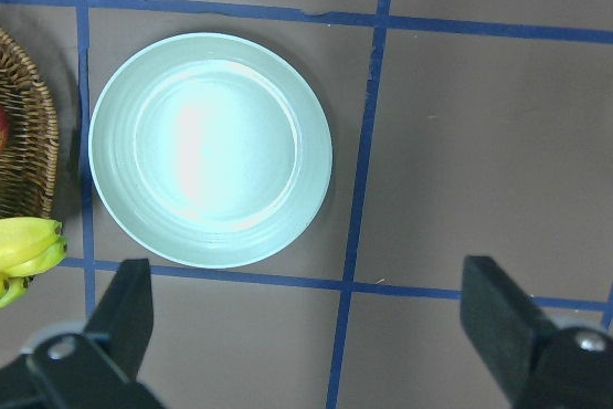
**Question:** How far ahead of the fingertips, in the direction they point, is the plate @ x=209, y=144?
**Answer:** The axial distance from the jaws to the plate @ x=209, y=144 is 27.5 centimeters.

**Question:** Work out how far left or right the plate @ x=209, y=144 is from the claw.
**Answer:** The side offset from the fingertips to the plate @ x=209, y=144 works out to 6.8 centimeters left.

